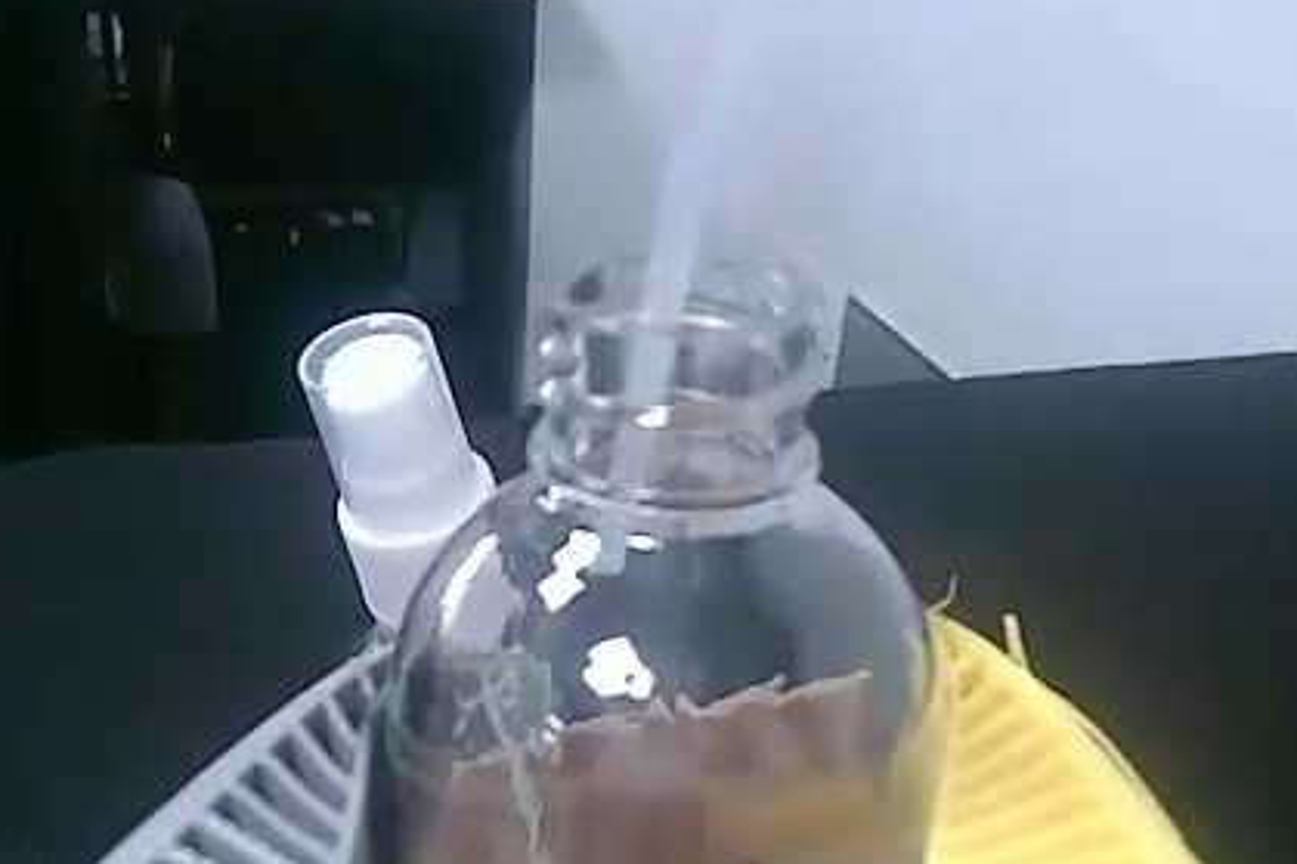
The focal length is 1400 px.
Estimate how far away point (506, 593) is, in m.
0.10
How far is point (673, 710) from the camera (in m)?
0.10
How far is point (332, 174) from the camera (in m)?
1.51
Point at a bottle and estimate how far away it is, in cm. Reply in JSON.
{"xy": [657, 716], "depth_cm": 9.5}
